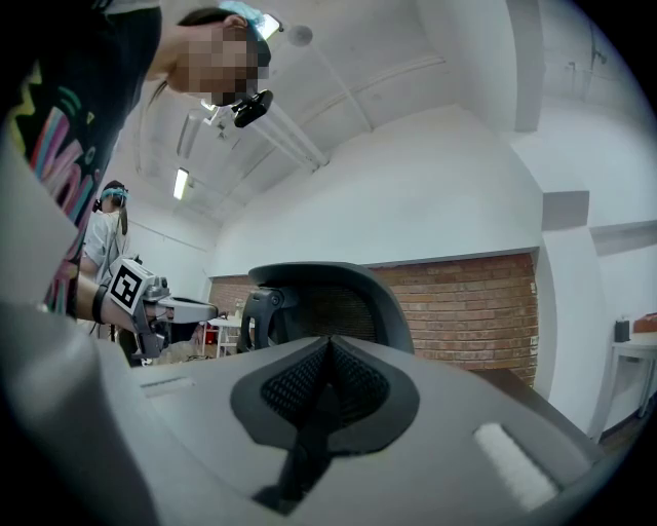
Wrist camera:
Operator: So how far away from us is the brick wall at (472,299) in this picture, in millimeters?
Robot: 719
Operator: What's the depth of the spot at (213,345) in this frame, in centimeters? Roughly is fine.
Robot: 236
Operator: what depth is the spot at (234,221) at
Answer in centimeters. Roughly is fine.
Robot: 342
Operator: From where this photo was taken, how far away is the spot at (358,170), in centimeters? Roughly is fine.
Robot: 142
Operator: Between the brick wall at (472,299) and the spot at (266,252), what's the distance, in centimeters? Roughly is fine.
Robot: 217
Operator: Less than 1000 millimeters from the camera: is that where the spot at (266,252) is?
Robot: No
